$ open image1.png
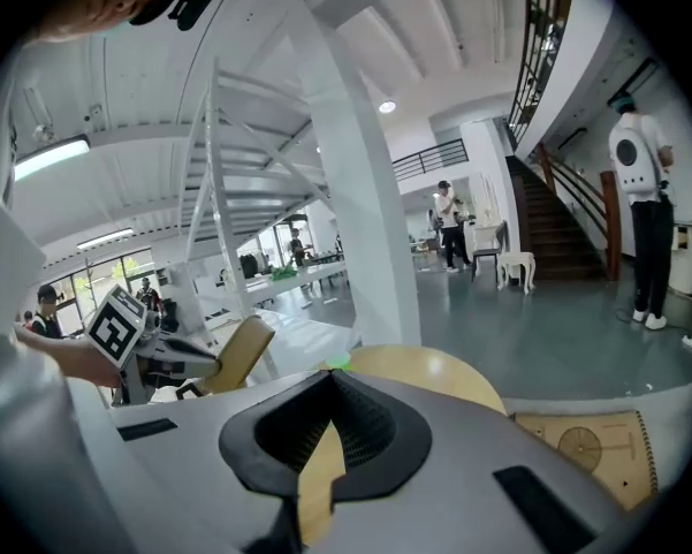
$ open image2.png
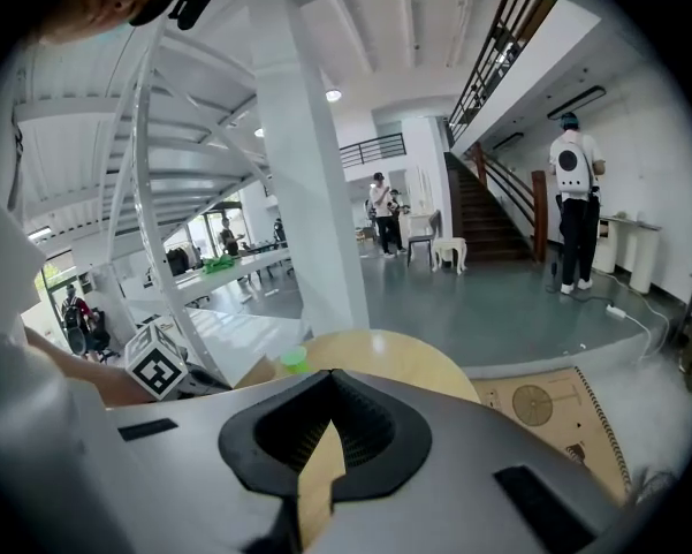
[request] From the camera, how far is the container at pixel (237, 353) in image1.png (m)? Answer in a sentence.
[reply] Relative to the camera, the container at pixel (237, 353) in image1.png sits at a depth of 0.25 metres.
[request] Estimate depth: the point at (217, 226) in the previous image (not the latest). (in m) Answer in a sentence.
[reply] Looking through the camera, the point at (217, 226) in the previous image (not the latest) is about 0.42 metres away.
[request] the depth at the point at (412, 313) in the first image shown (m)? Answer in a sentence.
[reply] Along the camera's viewing axis, the point at (412, 313) in the first image shown is 0.76 metres out.
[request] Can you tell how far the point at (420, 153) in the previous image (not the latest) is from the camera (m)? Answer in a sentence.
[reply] The distance from the camera to the point at (420, 153) in the previous image (not the latest) is 4.72 metres.
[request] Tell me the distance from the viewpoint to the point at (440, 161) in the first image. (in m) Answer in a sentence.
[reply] The distance from the camera to the point at (440, 161) in the first image is 4.47 metres.
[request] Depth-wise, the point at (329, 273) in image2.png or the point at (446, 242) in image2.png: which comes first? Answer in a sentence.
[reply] In the depth comparison of the point at (329, 273) in image2.png and the point at (446, 242) in image2.png, the closer one is the point at (329, 273) in image2.png.
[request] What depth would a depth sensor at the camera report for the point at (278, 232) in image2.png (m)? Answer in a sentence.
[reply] The photo places the point at (278, 232) in image2.png at a depth of 3.41 metres.
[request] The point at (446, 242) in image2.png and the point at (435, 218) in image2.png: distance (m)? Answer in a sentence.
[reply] The point at (446, 242) in image2.png and the point at (435, 218) in image2.png are 0.48 metres apart.
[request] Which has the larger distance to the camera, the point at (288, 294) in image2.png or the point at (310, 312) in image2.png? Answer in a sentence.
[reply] Of the point at (288, 294) in image2.png and the point at (310, 312) in image2.png, the one with the larger depth is the point at (288, 294) in image2.png.
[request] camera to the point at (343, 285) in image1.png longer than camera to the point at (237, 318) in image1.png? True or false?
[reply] True.
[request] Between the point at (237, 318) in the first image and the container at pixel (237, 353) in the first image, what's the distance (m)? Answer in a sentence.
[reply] As the crow flies, the point at (237, 318) in the first image to the container at pixel (237, 353) in the first image is 1.76 metres.
